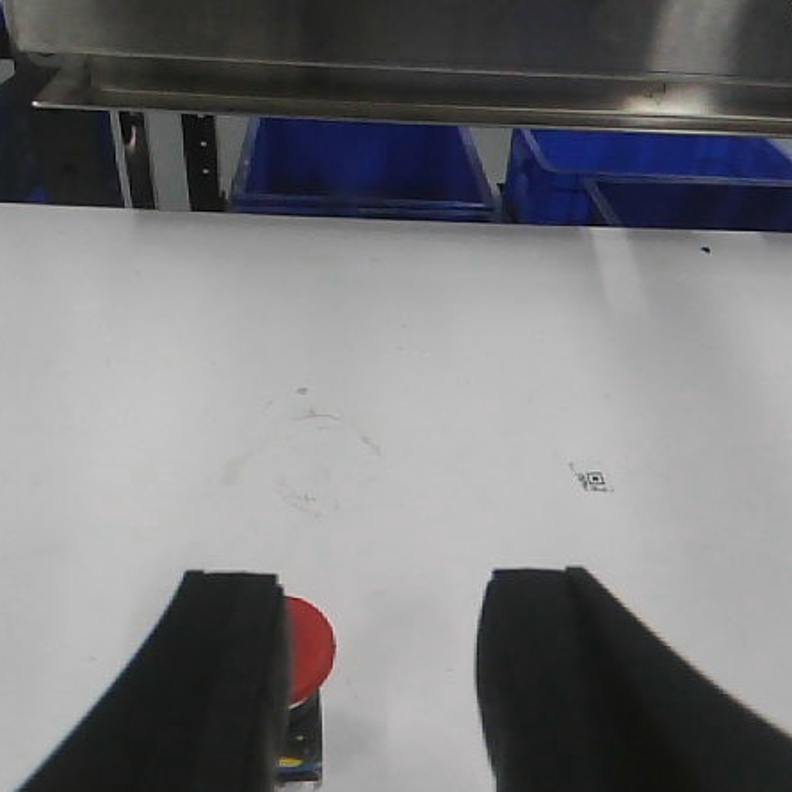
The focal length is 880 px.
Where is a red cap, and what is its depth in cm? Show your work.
Pixel: (312, 636)
Opposite edges: (309, 603), (313, 694)
Span in pixels = sqrt((313 - 309)**2 + (694 - 603)**2) = 91 px
True span ~ 2.9 cm
Distance = focal length * true span / span in pixels = 880 * 2.9 / 91 = 28.0 cm
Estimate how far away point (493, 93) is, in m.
0.546
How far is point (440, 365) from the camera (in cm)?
50.2
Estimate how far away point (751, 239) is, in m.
0.618
